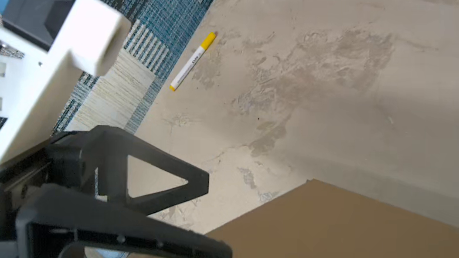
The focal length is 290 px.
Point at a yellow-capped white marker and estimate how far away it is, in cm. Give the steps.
Location: (192, 60)
Opposite edges: (170, 89), (214, 32)
Apparent size = sqrt((214 - 170)^2 + (89 - 32)^2) = 72 px
Physical size: about 14.2 cm
Depth = focal length * physical size / apparent size = 290 * 14.2 / 72 = 57.2 cm
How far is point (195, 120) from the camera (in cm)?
52.9
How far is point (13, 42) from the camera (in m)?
0.14
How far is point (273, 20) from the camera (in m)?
0.52
